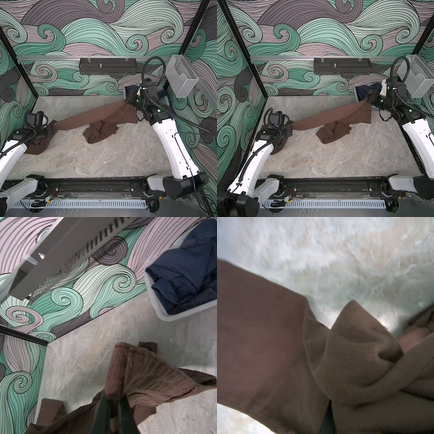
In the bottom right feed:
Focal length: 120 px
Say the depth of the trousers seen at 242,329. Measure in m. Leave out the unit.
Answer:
0.245
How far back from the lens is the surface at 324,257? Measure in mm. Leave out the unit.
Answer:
295
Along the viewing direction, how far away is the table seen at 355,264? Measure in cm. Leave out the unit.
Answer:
30.5
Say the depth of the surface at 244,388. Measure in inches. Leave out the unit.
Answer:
9.0
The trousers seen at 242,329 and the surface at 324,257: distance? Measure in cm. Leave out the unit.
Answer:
22.5
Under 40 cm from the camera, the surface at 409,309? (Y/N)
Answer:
Y
